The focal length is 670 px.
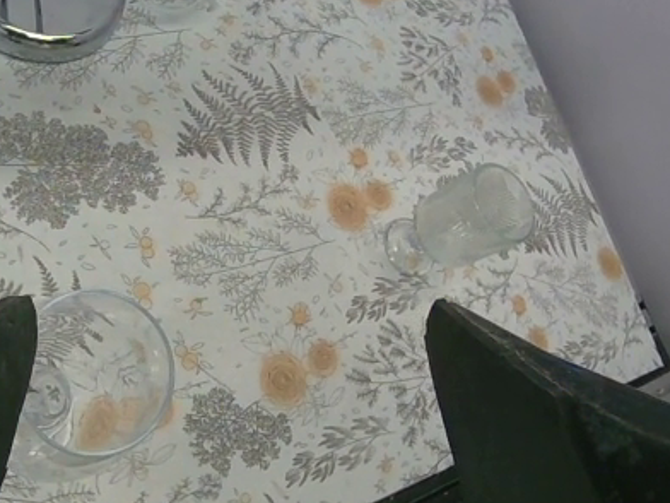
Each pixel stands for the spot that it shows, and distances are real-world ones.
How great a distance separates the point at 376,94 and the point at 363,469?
354 mm

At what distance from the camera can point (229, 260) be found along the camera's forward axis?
51.5 cm

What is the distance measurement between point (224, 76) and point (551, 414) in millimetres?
518

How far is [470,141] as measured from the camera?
0.735m

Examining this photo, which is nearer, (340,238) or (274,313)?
(274,313)

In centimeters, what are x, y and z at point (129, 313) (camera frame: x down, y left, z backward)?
(4.4, 14.3, -45.4)

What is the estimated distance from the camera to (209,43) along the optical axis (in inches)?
22.42

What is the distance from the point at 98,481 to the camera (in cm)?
40.9

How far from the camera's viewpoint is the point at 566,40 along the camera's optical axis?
88.8 centimetres

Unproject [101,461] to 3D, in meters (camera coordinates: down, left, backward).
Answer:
(0.134, 0.148, -0.413)

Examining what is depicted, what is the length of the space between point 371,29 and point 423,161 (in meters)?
0.150

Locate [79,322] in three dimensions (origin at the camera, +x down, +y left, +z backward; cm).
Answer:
(4.8, 17.1, -43.1)

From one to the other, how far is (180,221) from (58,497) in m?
0.210

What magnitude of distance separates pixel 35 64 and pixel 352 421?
14.39 inches

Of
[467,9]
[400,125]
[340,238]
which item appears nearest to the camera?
[340,238]

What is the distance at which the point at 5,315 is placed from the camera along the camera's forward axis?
0.123 meters

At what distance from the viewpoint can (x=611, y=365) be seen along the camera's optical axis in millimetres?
750

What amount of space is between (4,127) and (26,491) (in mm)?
243

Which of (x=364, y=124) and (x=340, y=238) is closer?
(x=340, y=238)

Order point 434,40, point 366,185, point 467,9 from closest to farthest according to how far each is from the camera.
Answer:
point 366,185 < point 434,40 < point 467,9

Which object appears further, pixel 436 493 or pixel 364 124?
pixel 364 124

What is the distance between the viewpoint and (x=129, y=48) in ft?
1.708

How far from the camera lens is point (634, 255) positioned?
2.856 feet
